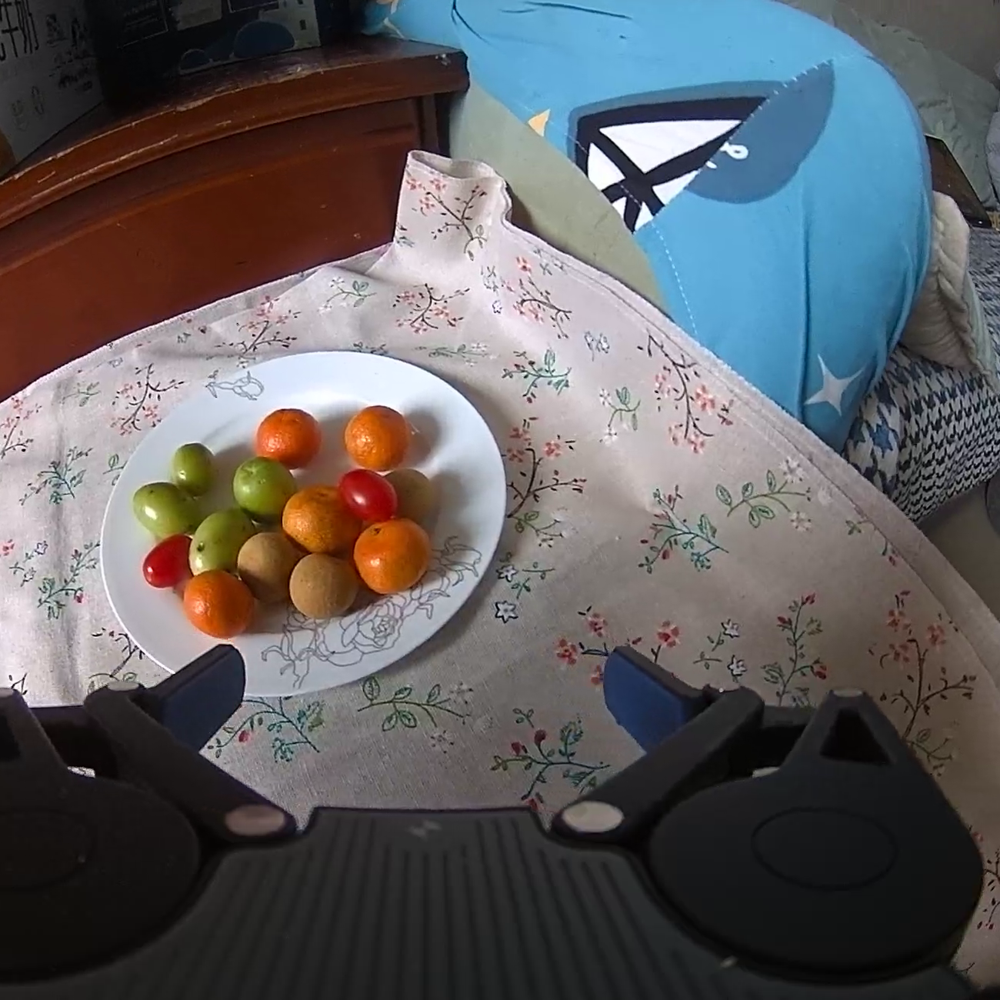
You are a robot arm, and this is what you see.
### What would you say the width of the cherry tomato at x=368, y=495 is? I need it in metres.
0.024

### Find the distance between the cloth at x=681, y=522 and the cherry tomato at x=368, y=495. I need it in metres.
0.148

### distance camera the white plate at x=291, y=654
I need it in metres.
0.227

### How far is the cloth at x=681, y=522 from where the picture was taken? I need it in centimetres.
25.6

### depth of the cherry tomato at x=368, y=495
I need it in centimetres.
23.7

